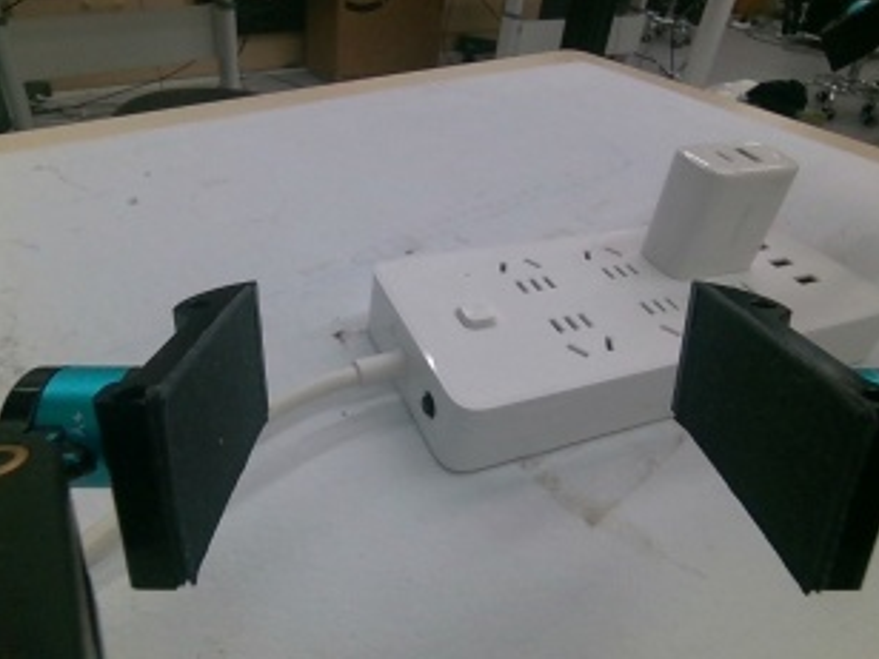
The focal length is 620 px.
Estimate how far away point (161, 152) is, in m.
0.38
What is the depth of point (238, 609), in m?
0.16
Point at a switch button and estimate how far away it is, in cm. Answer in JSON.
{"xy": [475, 318], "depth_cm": 21.8}
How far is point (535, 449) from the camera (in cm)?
20.9
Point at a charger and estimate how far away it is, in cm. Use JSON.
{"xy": [717, 206], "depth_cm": 24.1}
